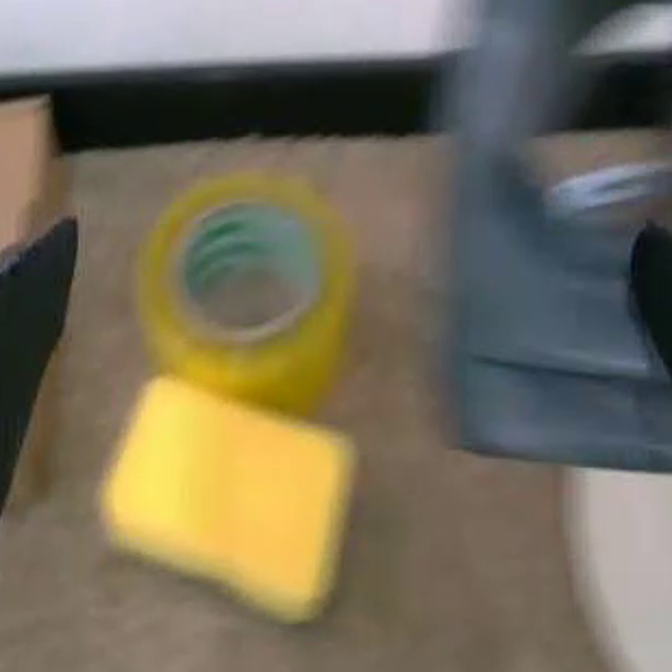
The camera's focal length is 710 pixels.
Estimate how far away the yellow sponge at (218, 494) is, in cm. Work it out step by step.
True size ≈ 11.7 cm
Endpoints: (115, 460), (340, 535)
Size in the image = √((340 − 115)² + (535 − 460)²) = 237 px
Depth = focal length × true size / size in the image = 710 × 11.7 / 237 = 35.1 cm
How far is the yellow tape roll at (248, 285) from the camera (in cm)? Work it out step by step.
True size ≈ 12.4 cm
Endpoints: (140, 262), (348, 308)
Size in the image = √((348 − 140)² + (308 − 262)²) = 213 px
Depth = focal length × true size / size in the image = 710 × 12.4 / 213 = 41.3 cm
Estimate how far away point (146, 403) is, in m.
0.375
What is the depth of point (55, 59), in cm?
49.1
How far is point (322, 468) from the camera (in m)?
0.361
